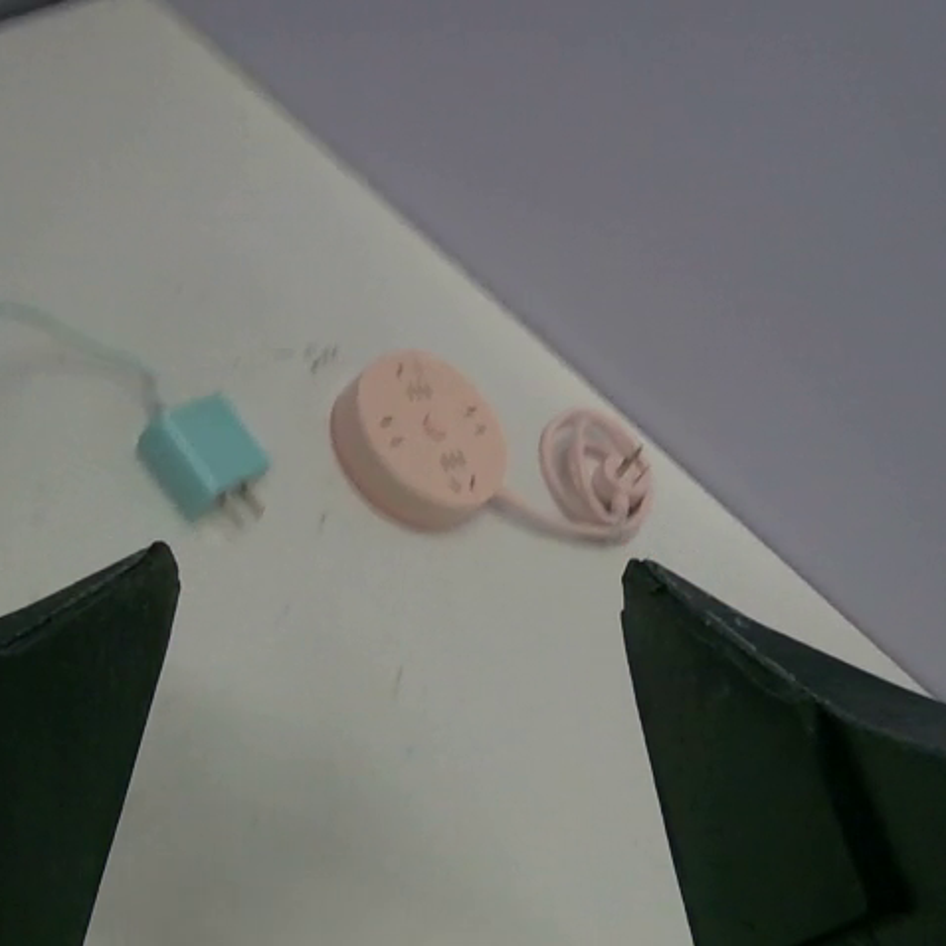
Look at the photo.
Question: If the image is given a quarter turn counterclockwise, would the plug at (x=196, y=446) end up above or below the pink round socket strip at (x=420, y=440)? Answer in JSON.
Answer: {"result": "below"}

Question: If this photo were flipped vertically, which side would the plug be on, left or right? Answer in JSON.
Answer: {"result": "left"}

